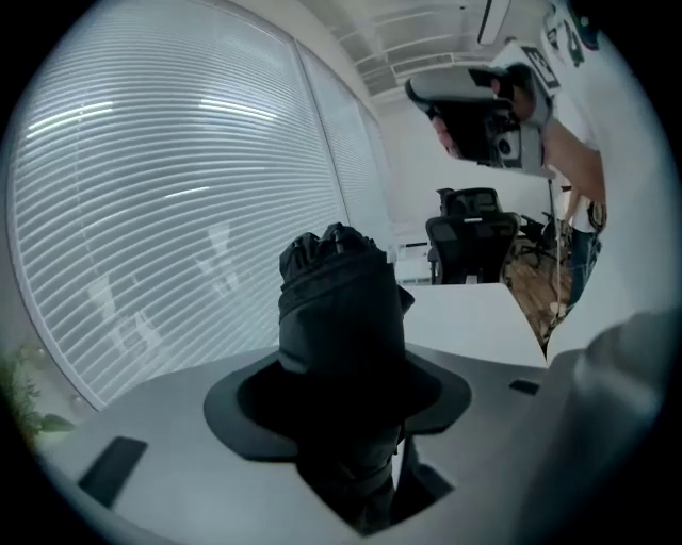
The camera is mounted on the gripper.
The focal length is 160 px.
<question>From where this photo was taken, how far away is the table at (469, 319)? Reply in plain English.</question>
<answer>The table at (469, 319) is at a depth of 295 mm.</answer>
<question>What is the distance between the camera and pixel (445, 288)? Reply in plain English.</question>
<answer>The camera is separated from pixel (445, 288) by 420 mm.</answer>
<question>Estimate depth: pixel (407, 158). Reply in plain English.</question>
<answer>From where the picture was taken, pixel (407, 158) is about 2216 mm away.</answer>
